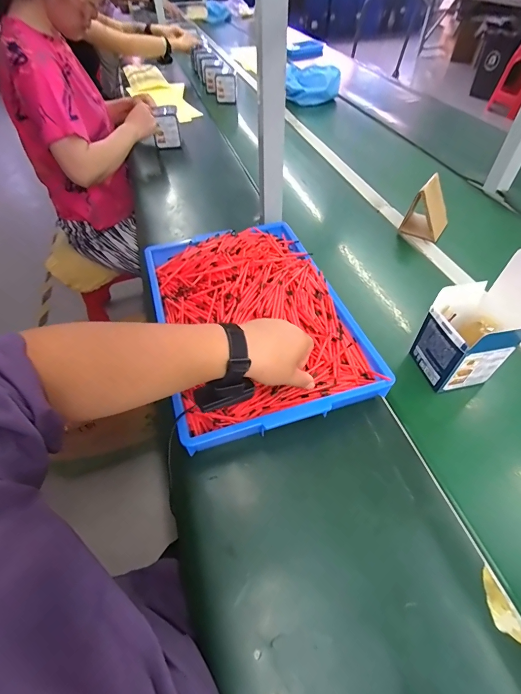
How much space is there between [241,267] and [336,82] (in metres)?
1.260

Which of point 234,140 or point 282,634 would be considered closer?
point 282,634

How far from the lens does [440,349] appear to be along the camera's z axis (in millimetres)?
472

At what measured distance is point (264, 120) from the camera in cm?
60.2

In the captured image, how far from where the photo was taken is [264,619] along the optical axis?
0.334 metres

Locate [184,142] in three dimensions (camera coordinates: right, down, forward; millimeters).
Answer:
(-254, -687, 1150)

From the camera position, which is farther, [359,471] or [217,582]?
[359,471]

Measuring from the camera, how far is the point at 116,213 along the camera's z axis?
1162mm

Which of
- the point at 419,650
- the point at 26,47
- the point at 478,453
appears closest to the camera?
the point at 419,650

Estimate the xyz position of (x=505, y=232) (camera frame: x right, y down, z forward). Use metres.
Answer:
(0.586, -0.273, 0.817)

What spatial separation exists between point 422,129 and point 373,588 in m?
1.778

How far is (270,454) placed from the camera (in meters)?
0.437

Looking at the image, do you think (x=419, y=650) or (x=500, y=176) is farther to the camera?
(x=500, y=176)

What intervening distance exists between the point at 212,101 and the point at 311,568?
1765 mm

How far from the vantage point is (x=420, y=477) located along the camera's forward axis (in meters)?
0.416

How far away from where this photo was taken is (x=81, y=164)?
83.7 cm

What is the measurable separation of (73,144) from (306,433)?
2.799ft

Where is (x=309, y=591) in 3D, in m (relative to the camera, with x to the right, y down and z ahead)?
(0.050, 0.249, 0.347)

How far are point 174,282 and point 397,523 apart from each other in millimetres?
482

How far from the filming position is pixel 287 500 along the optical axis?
407mm

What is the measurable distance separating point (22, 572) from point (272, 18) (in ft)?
2.378

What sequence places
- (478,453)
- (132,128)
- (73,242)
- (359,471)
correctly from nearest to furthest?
(359,471) → (132,128) → (73,242) → (478,453)

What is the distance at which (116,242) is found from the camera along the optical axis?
3.569 feet
